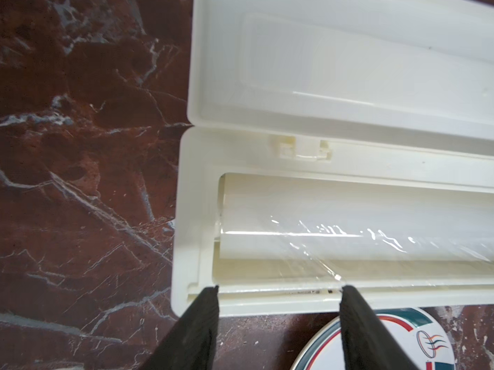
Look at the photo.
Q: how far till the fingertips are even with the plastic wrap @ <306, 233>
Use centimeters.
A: 4.2
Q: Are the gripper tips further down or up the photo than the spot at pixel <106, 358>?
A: up
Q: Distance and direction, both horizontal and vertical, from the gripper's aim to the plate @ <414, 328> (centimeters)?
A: right 13.4; down 15.0
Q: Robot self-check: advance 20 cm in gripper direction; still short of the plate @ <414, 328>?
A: no
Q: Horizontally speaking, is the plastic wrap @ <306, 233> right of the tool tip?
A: yes
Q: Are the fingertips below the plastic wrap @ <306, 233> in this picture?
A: yes
